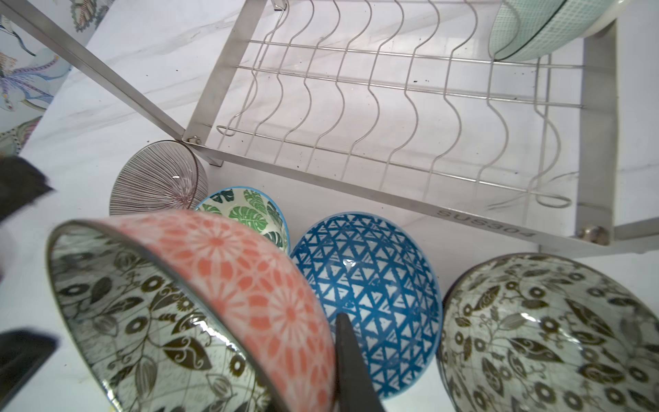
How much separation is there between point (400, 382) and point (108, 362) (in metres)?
0.157

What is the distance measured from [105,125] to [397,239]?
0.499 metres

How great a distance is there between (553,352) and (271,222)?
24.9 centimetres

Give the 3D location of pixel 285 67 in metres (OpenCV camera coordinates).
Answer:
(-0.050, -0.170, 0.328)

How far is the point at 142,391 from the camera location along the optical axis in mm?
107

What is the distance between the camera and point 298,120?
29.5 cm

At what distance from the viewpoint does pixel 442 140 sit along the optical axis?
9.53 inches

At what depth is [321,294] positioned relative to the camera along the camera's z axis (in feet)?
0.697

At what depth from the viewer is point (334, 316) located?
0.206 meters

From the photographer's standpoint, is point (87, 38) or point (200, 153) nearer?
point (200, 153)

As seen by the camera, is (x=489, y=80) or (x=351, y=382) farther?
(x=489, y=80)

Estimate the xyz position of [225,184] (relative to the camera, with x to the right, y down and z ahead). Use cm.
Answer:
(-12.5, -1.3, 30.3)

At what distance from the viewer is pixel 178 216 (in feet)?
0.231

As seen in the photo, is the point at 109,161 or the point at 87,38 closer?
the point at 109,161

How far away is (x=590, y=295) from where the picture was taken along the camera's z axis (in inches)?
5.66

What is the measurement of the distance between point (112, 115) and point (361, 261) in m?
0.475

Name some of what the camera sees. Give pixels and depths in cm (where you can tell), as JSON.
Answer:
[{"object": "blue triangle bowl", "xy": [367, 285], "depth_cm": 21.0}, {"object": "pink-backed floral bowl", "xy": [250, 285]}, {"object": "striped bowl", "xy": [157, 179], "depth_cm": 29.5}]

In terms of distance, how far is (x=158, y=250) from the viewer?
0.176ft
